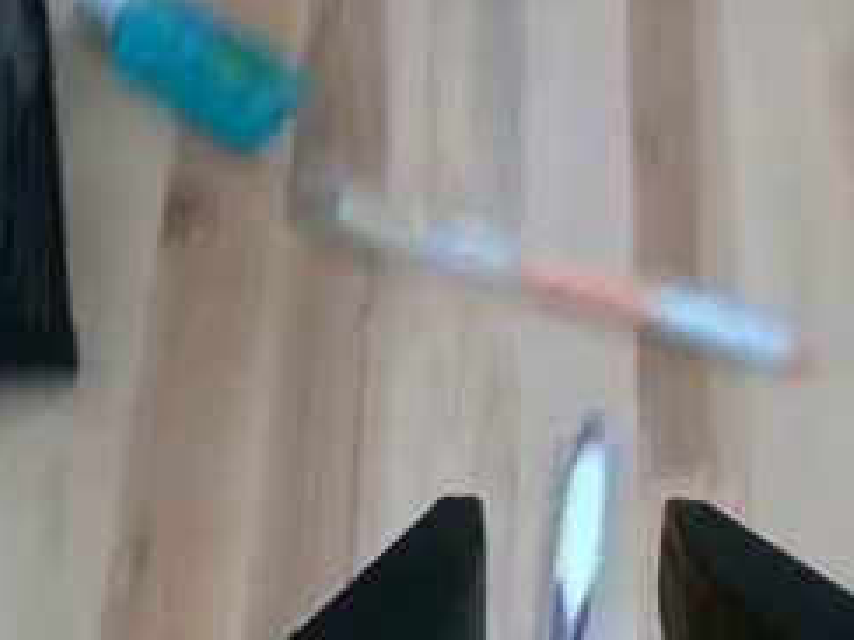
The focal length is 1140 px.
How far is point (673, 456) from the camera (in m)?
0.405
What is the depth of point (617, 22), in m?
0.473
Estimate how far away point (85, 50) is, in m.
0.427
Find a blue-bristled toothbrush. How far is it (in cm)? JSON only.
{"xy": [586, 498], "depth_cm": 39.3}
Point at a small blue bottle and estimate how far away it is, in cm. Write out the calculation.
Pixel: (222, 78)
Edges: (151, 94), (208, 10)
Size in pixels = √((208 − 151)² + (94 − 10)²) = 102 px
Actual size ≈ 3.8 cm
Depth = focal length × actual size / size in pixels = 1140 × 3.8 / 102 = 42.5 cm
